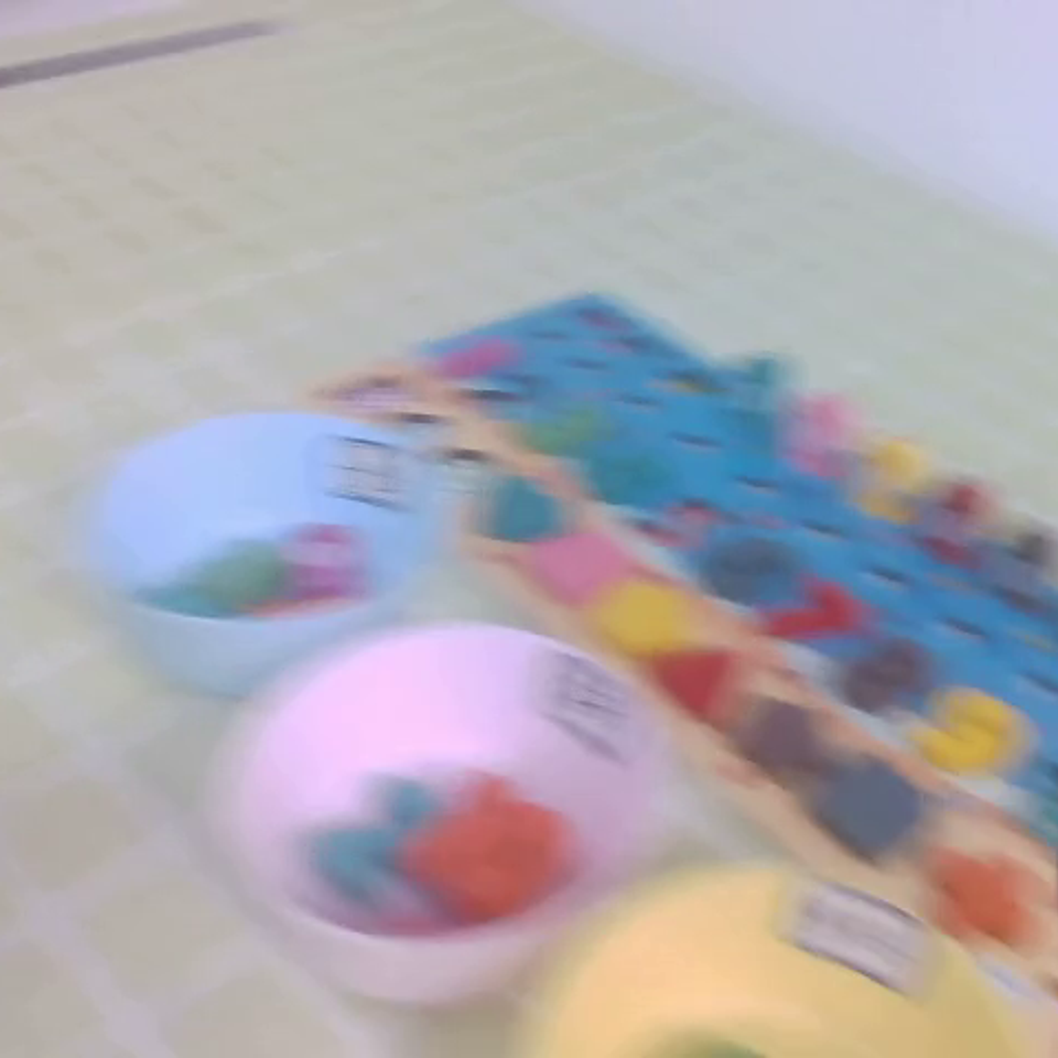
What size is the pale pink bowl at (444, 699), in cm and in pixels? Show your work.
Physical size ≈ 12.4 cm
Edges: (280, 920), (602, 666)
Size in the image = √((602 - 280)² + (920 - 666)²) = 410 px
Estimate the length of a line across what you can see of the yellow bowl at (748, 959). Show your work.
Physical size ≈ 10.6 cm
Edges: (565, 962), (973, 962)
Size in the image = 973 - 565 = 408 px
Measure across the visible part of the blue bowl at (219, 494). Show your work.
Physical size ≈ 12.7 cm
Edges: (112, 610), (419, 456)
Size in the image = √((419 - 112)² + (610 - 456)²) = 343 px
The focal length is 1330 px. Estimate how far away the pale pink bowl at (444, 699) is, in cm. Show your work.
Distance = focal length × physical size / size in the image = 1330 × 12.4 / 410 = 40.2 cm
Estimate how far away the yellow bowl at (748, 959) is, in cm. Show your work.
Distance = focal length × physical size / size in the image = 1330 × 10.6 / 408 = 34.6 cm
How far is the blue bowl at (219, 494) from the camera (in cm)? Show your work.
Distance = focal length × physical size / size in the image = 1330 × 12.7 / 343 = 49.2 cm
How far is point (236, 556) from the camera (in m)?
0.500
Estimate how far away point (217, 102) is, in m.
0.856
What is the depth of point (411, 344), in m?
0.644
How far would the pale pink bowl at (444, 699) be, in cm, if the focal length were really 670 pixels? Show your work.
Distance = focal length × physical size / size in the image = 670 × 12.4 / 410 = 20.3 cm
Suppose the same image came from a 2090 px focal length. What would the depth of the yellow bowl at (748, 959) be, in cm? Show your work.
Distance = focal length × physical size / size in the image = 2090 × 10.6 / 408 = 54.3 cm
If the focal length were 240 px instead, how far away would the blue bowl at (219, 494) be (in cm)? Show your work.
Distance = focal length × physical size / size in the image = 240 × 12.7 / 343 = 8.9 cm
